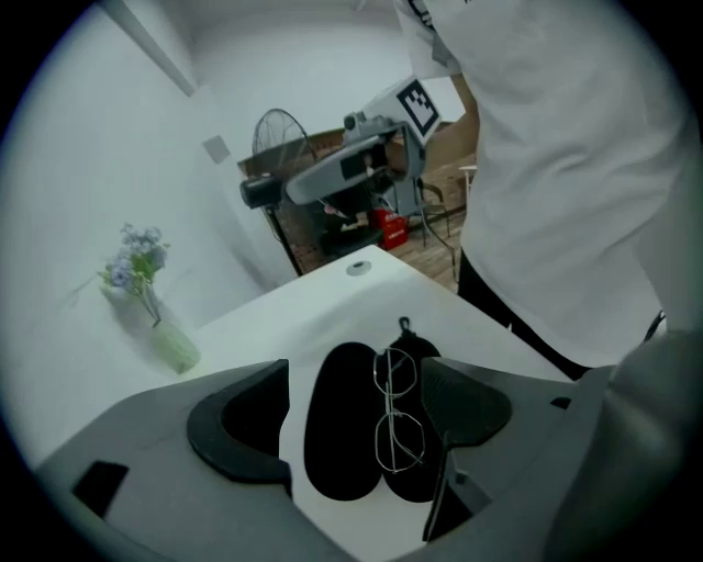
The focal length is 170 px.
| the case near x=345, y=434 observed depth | 13.3 cm |
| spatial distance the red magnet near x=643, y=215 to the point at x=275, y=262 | not in frame |
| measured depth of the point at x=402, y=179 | 16.0 cm |
